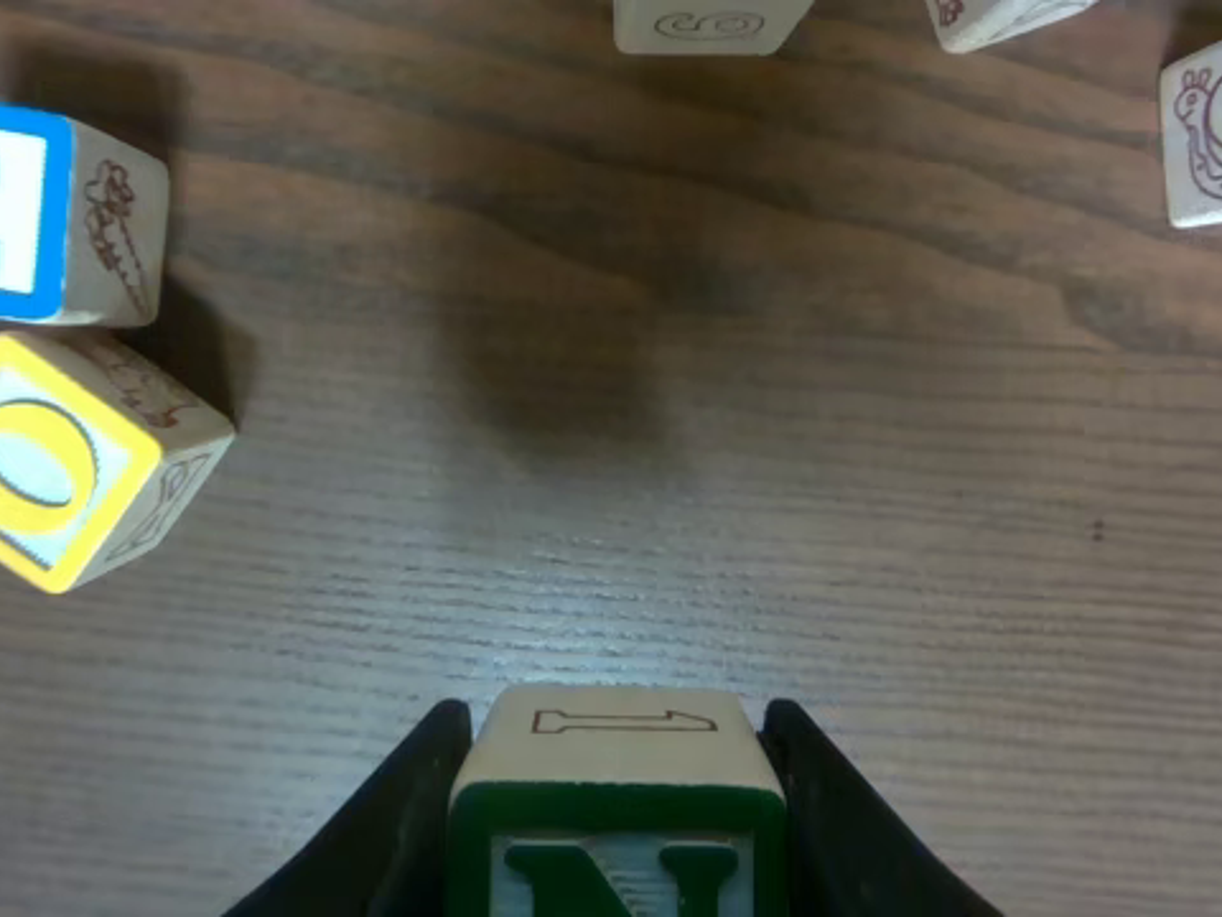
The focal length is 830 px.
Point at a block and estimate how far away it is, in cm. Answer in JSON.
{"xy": [614, 803], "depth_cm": 7.1}
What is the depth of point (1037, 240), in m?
0.16
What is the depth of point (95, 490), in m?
0.12
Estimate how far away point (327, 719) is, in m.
0.16
